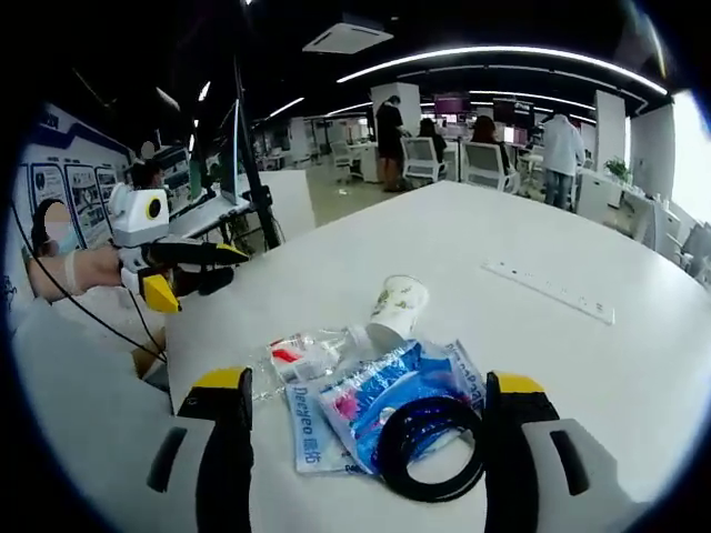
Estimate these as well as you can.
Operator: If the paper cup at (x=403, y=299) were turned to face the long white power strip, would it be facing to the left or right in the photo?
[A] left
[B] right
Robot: B
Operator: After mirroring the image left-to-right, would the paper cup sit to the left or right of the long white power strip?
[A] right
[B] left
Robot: A
